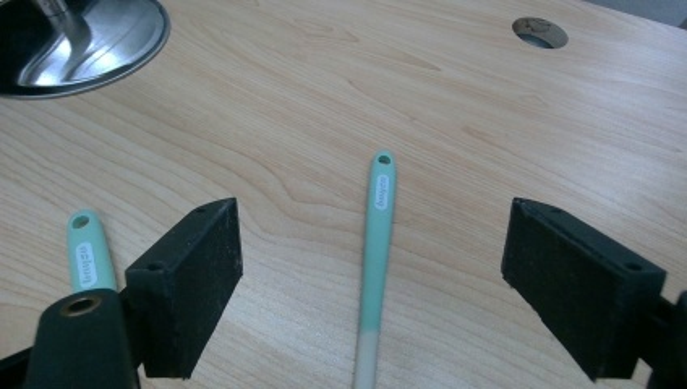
Prompt: Find the distance between point (226, 174) and the mint-handled utensil at (373, 235). [inches]
Response: 3.7 inches

Prompt: Find the distance between point (344, 38) and point (188, 331). [inches]
Response: 10.7 inches

Prompt: Find the distance between point (439, 158) and point (321, 329). [inches]
Response: 5.1 inches

Prompt: Find the distance between point (582, 146) and point (362, 235). [inches]
Response: 6.7 inches

Prompt: Depth-wise, how much farther is point (439, 158) than the mint-handled utensil at (373, 235), in inches?
Response: 1.6 inches

Prompt: Depth reading at point (321, 329), in inches?
Response: 6.4 inches

Prompt: How far off is point (344, 38) from whoever took this picture, in inches?
Response: 11.5 inches

Prompt: Compare point (362, 235) with point (188, 331): which one is closer to the camera?
Response: point (188, 331)

